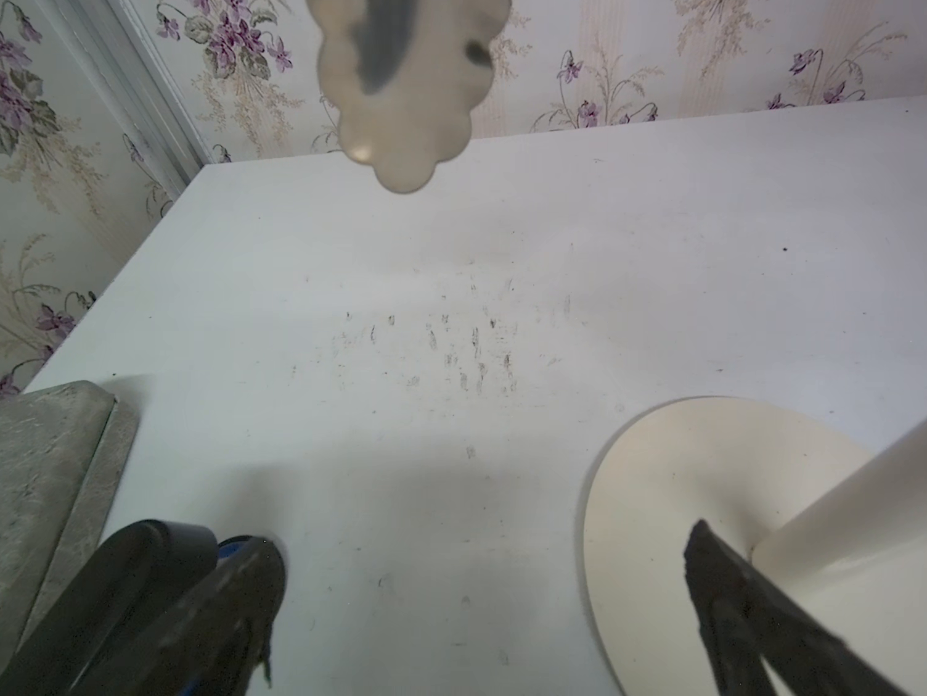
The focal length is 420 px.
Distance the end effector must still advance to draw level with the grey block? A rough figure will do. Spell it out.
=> six centimetres
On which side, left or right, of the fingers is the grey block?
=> left
